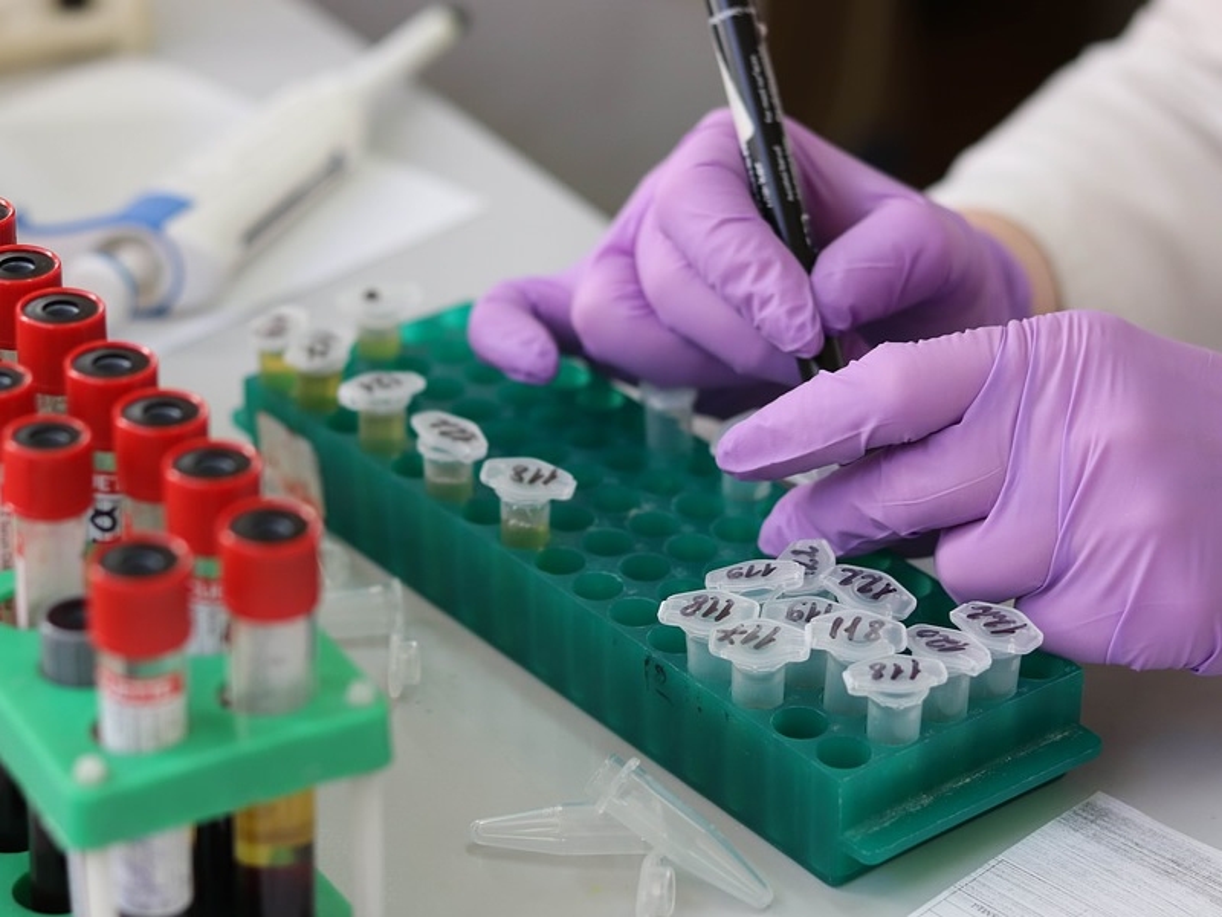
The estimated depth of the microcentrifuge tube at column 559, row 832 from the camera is 46.2 cm.
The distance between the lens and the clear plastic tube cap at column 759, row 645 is 45.5 cm.
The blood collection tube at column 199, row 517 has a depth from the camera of 39.1 cm.
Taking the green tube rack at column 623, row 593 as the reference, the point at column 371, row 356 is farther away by 8.1 cm.
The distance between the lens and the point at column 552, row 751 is 48.4 cm.
